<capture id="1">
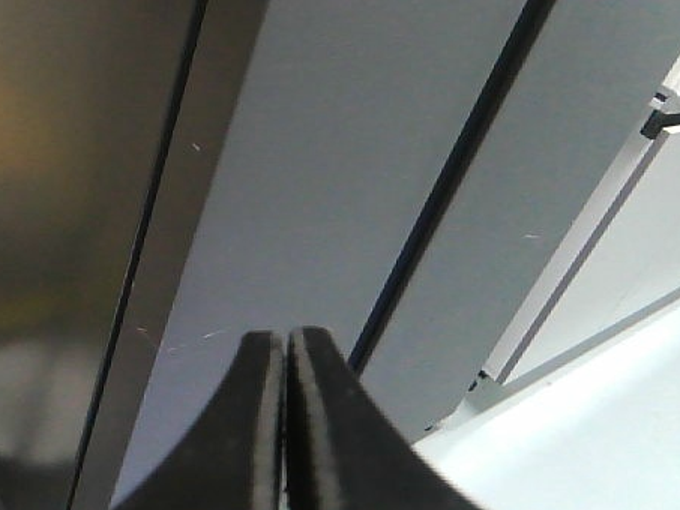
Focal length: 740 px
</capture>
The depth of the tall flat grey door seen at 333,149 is 738 millimeters.
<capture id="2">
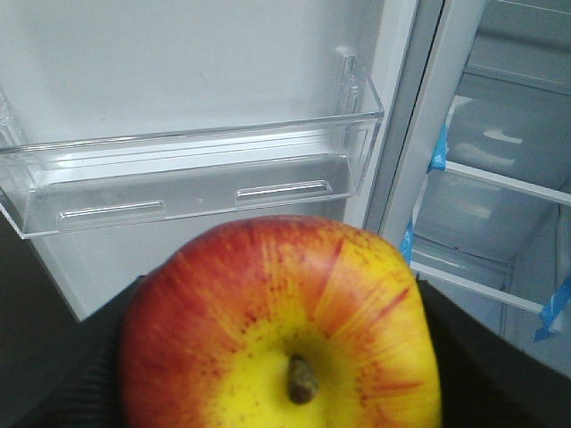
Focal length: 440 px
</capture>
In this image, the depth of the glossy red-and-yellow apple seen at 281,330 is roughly 86 millimeters.
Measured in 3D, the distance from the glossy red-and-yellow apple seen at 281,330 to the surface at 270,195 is 294 millimeters.
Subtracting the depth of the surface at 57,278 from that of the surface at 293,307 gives -364 millimeters.
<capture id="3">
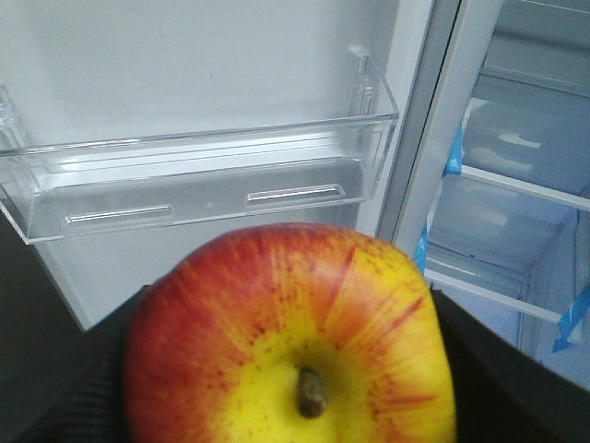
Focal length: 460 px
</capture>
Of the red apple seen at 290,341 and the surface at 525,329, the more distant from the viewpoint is the surface at 525,329.
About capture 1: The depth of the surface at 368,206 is 858 millimeters.
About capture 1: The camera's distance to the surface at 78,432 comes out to 910 millimeters.
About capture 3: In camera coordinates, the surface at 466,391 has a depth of 89 millimeters.
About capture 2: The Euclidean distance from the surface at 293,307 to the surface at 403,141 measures 403 millimeters.
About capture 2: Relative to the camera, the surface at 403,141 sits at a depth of 460 millimeters.
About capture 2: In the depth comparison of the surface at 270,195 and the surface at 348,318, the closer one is the surface at 348,318.
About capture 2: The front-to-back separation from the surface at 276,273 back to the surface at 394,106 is 348 millimeters.
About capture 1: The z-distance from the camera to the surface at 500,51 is 825 millimeters.
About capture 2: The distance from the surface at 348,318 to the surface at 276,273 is 16 millimeters.
